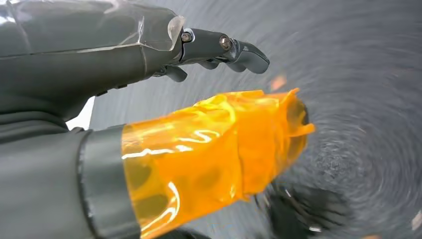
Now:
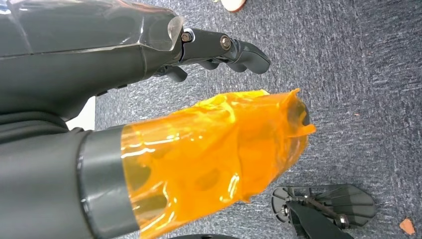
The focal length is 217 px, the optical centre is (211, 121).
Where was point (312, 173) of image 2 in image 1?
[300, 172]
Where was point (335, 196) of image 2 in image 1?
[314, 198]
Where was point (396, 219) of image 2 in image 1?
[362, 232]
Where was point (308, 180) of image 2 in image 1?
[293, 177]
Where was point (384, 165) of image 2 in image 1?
[369, 183]
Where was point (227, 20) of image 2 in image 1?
out of view
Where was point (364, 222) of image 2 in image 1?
[333, 227]
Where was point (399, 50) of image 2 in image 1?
out of view
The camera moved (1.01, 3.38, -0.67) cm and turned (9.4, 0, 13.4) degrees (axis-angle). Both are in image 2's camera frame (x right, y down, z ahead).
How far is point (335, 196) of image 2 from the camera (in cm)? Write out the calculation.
Same point in image 1: (314, 198)
Lens distortion: small
Corrected for the turn = (314, 198) rotated by (-9.4, 0, -13.4) degrees = (341, 212)
Parallax in y = 212 - 196 = 16 px
Pixels from centre = 212 - 121 = 91 px
Depth = (focal length * move down - pixels from centre * move ahead) / parallax = (217 * 3.38 - 91 * (-0.67)) / 16 = (733.46 - (-60.97)) / 16 = 794.43 / 16 = 49.7 cm
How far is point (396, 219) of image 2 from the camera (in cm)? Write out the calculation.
Same point in image 1: (362, 232)
Lens distortion: small
Corrected for the turn = (362, 232) rotated by (-9.4, 0, -13.4) degrees = (404, 237)
Parallax in y = 237 - 219 = 18 px
Pixels from centre = 237 - 121 = 116 px
Depth = (focal length * move down - pixels from centre * move ahead) / parallax = (217 * 3.38 - 116 * (-0.67)) / 18 = (733.46 - (-77.72)) / 18 = 811.18 / 18 = 45.1 cm
